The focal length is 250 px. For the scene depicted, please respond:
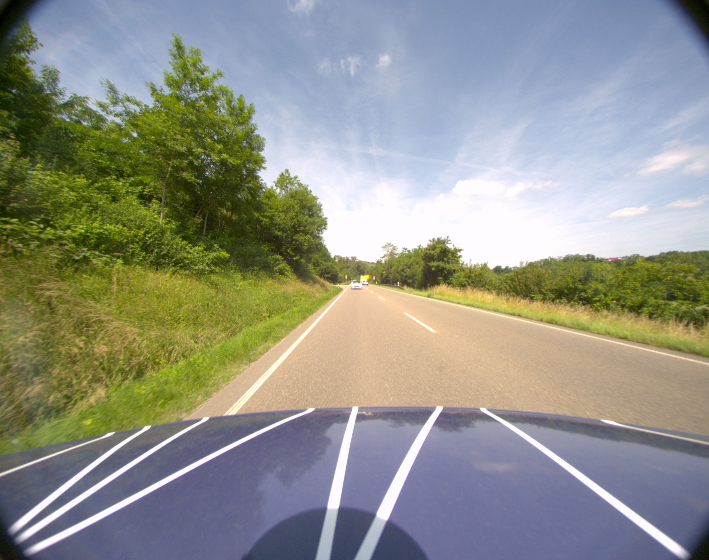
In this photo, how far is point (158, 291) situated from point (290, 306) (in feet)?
23.7

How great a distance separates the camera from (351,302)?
18514 millimetres

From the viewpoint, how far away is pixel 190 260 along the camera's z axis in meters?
10.1

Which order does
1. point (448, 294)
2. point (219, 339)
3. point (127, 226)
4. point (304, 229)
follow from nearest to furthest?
point (219, 339)
point (127, 226)
point (448, 294)
point (304, 229)

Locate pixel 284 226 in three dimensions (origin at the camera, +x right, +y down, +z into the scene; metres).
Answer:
(-6.65, -5.22, 23.04)

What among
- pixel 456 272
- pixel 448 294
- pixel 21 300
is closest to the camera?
pixel 21 300

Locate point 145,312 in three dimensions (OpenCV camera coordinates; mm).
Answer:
(-5255, 753, 6215)

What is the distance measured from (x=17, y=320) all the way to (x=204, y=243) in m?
9.20

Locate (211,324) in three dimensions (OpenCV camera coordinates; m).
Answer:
(-4.59, 1.32, 7.94)

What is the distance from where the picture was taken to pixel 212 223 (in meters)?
17.6

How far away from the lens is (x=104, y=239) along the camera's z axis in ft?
22.8

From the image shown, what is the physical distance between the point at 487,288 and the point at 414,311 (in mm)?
15281

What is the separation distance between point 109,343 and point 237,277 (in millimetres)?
8430

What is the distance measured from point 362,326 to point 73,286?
7502 mm

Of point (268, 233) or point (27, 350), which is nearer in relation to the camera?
point (27, 350)

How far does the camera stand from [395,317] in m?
10.8

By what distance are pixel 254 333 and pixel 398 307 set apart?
932 centimetres

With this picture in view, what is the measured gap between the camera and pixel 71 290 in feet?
17.9

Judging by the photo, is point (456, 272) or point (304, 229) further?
point (456, 272)

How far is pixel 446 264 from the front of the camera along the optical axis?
28.6 meters

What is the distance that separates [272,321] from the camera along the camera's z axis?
31.9ft

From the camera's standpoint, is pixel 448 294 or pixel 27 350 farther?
pixel 448 294

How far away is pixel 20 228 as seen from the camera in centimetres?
581
